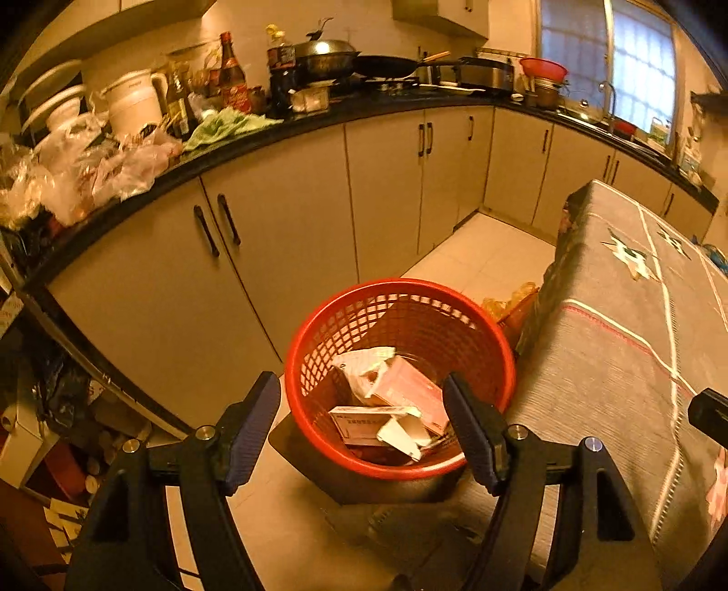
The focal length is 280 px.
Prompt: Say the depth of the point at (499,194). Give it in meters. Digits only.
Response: 1.455

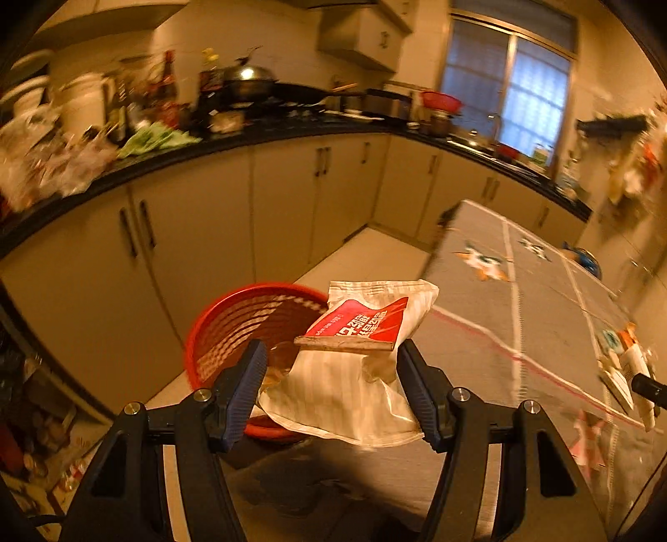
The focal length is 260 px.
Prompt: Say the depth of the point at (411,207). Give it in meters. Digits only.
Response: 1.607

